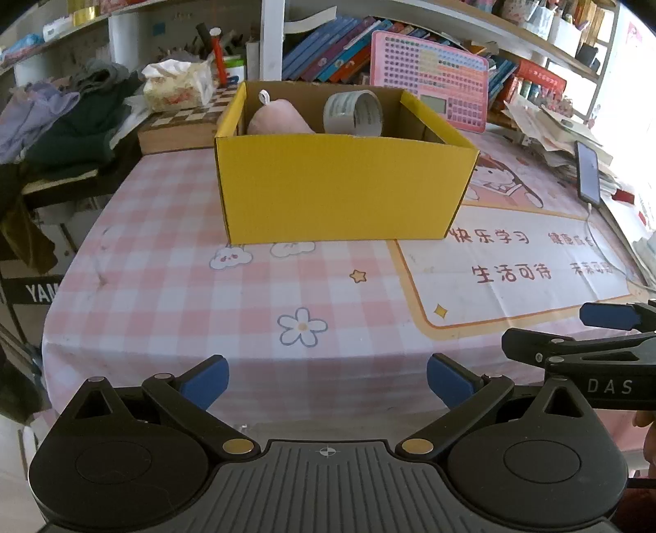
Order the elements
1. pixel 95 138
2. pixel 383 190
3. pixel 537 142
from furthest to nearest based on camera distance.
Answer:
1. pixel 537 142
2. pixel 95 138
3. pixel 383 190

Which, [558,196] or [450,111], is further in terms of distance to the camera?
[450,111]

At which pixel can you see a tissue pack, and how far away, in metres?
[176, 87], 0.396 metres

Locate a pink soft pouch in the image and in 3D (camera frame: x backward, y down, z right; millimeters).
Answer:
(278,120), at (-337, -200, -62)

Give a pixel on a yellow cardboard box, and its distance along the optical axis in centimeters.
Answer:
(340, 192), 26.8 centimeters

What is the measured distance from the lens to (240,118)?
31.9 centimetres

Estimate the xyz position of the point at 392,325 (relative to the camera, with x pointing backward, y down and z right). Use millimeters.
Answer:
(-256, 36, 55)

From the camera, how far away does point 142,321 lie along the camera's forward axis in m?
0.231

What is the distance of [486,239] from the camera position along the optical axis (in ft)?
1.155

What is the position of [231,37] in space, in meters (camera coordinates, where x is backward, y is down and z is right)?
(-0.550, -0.608, -0.243)

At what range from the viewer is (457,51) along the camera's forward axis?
54.2cm

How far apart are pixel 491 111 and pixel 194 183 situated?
806 mm

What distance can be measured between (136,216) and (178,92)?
260mm

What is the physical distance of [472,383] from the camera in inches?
3.72

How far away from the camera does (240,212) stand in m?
0.269

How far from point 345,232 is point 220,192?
129mm

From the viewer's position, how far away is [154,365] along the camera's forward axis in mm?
220

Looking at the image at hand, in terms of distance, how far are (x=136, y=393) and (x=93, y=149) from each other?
486mm

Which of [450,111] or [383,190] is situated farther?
[450,111]

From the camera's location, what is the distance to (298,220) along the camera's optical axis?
0.287 m
